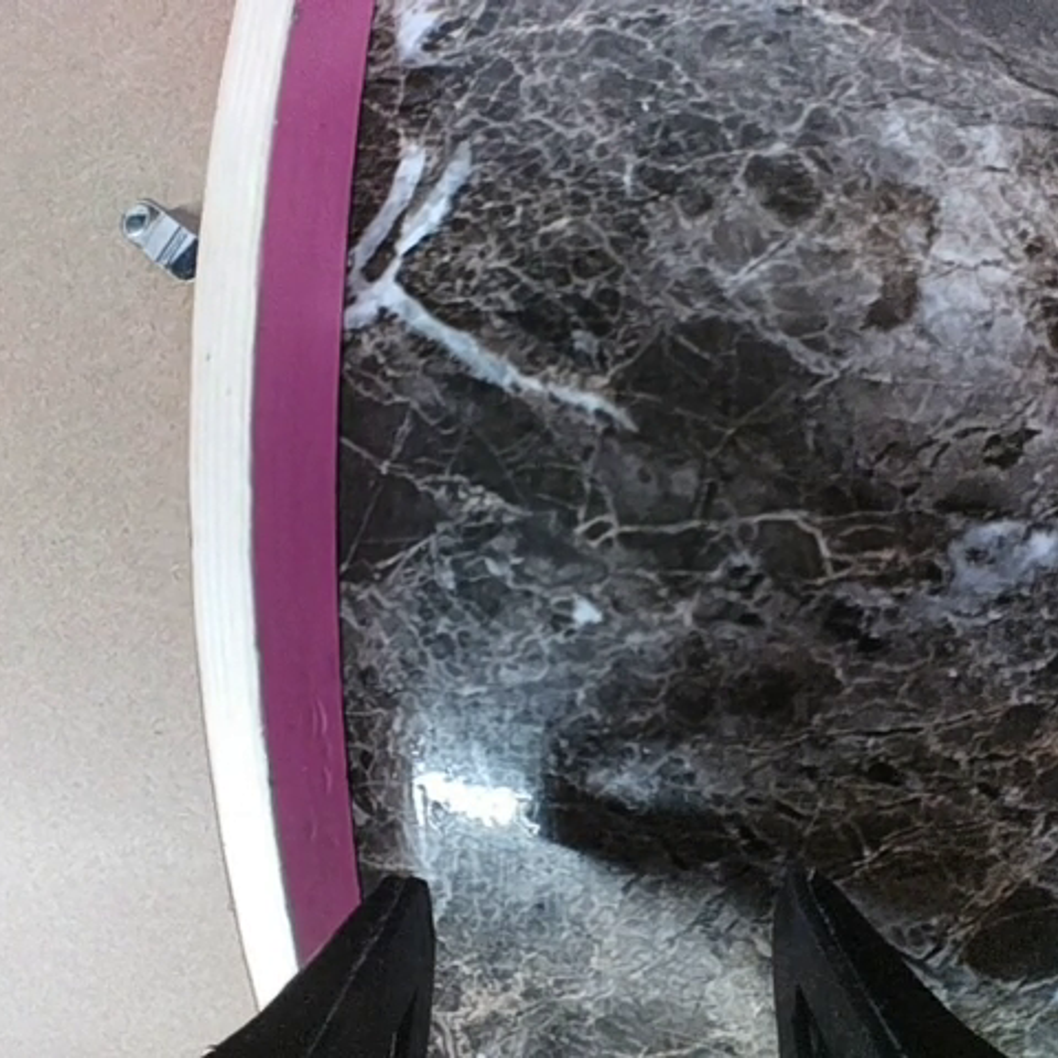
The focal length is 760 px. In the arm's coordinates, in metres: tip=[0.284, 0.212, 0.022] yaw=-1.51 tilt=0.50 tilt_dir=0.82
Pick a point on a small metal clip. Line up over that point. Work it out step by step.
Small metal clip: at (157, 232)
Going straight down, the gripper lands at: (632, 872)
Gap right in the picture ≈ -0.086 m
Gap up in the picture ≈ 0.104 m
Picture right, in the arm's axes = (cos(yaw), sin(yaw)) = (cos(-1.51), sin(-1.51)) = (0.061, -0.998)
Picture up, in the arm's axes = (-sin(yaw), cos(yaw)) = (0.998, 0.061)
Move = gap right * picture right + gap up * picture up = -0.086 * (0.061, -0.998) + 0.104 * (0.998, 0.061) = (0.099, 0.092) m
Goal = tip + move = (0.284, 0.212) + (0.099, 0.092) = (0.383, 0.304) m
Distance to move = sqrt(0.099^2 + 0.092^2) = 0.135 m
Lined up already (within 0.02 m)? 0.135 >= 0.02, so no
